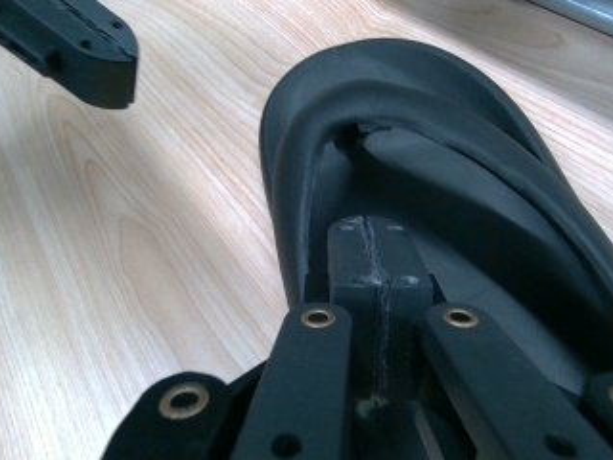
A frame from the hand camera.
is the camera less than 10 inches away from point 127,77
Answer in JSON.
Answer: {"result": true}
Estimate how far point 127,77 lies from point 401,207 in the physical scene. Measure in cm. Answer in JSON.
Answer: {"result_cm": 10.7}
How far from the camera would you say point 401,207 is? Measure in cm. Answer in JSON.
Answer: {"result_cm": 16.8}
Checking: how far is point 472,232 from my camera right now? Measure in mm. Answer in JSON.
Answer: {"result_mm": 152}
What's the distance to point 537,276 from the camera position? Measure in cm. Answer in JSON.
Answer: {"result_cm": 12.9}
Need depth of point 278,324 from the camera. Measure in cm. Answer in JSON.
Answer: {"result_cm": 17.7}
